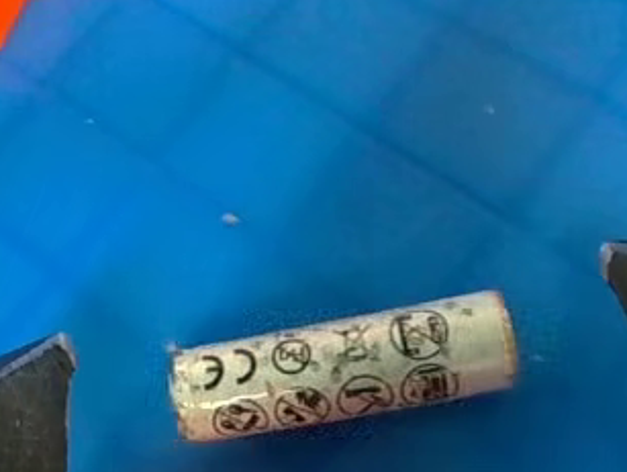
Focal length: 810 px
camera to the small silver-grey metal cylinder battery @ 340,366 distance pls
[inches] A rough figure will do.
Maybe 4 inches.

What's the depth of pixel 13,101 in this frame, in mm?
147 millimetres, roughly.

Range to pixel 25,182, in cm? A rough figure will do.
Depth: 14 centimetres.

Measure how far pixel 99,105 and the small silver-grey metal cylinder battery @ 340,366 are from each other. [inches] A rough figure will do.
Roughly 3 inches in a straight line.

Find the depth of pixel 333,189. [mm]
136 millimetres or so.

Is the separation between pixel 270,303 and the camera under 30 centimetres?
Yes.

